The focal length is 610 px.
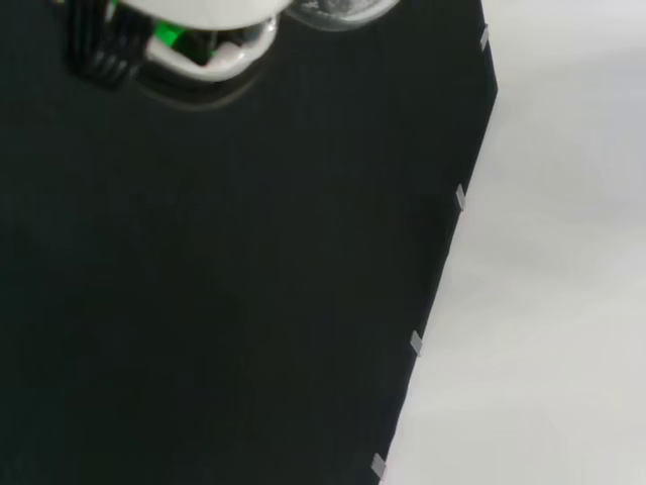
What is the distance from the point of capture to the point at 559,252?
82.5 centimetres

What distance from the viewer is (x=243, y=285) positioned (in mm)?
488

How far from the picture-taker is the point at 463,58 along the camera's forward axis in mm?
910

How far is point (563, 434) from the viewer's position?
696 millimetres

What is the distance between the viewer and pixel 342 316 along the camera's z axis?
0.64 m

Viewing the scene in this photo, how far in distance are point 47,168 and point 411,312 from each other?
0.56 meters

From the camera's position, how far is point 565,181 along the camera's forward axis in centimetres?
88.3

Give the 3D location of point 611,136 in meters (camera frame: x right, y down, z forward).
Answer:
(0.407, -0.152, 0.888)

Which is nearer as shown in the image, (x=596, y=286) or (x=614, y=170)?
(x=596, y=286)

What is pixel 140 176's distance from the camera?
1.271ft

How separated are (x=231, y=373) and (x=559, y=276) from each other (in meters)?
0.50

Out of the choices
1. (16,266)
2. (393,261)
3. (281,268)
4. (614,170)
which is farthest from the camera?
(614,170)

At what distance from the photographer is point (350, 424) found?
2.219ft

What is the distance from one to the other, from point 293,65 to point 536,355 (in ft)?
1.54

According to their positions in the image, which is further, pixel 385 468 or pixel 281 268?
pixel 385 468

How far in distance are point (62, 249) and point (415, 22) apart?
0.55 meters

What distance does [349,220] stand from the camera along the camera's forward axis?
0.64 metres

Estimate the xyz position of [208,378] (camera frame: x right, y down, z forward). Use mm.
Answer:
(-87, 101, 460)

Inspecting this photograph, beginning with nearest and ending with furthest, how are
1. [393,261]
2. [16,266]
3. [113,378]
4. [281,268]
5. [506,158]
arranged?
[16,266]
[113,378]
[281,268]
[393,261]
[506,158]

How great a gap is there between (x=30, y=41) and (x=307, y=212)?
0.29m

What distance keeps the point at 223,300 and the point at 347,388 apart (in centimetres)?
24.7

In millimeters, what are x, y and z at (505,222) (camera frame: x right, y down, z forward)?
(258, -30, 891)
